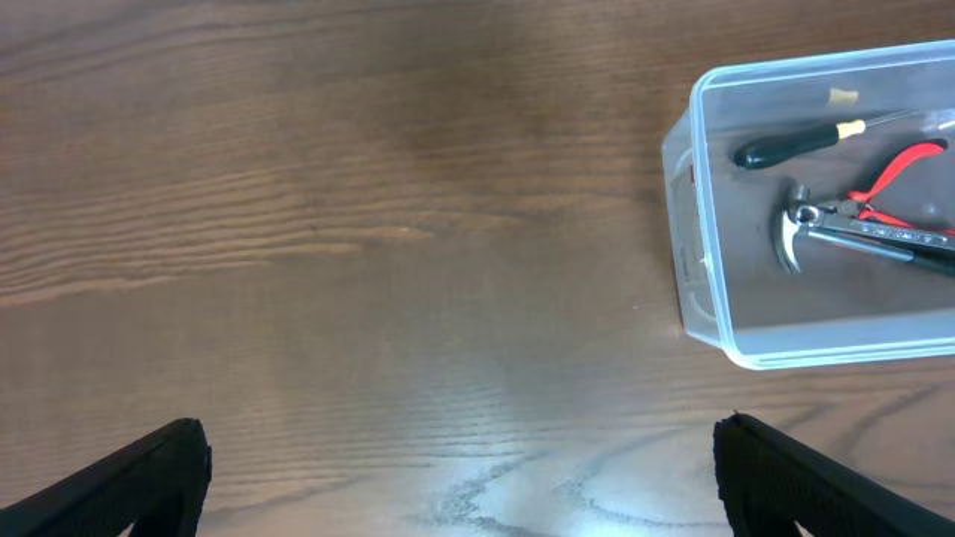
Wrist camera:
the container at (863, 308) separation from fingertips: 416 mm
gripper tip distance to the dark tool handle at (770, 149): 377 mm
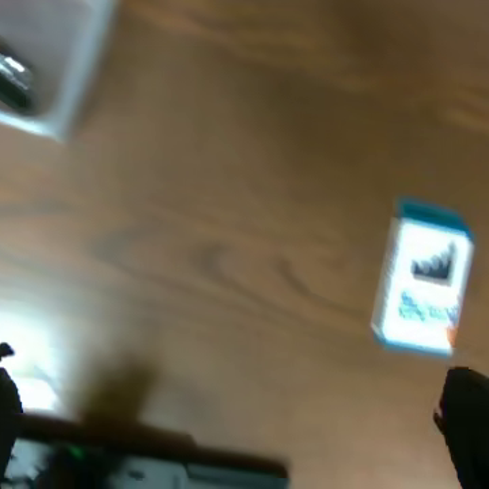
the box at (429, 246) separation from fingertips: 404 mm
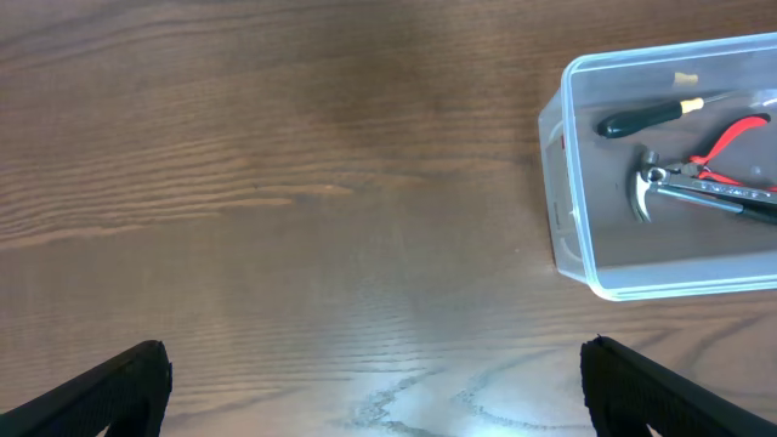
the dark tool handle at (624, 123) separation from fingertips: 376 mm
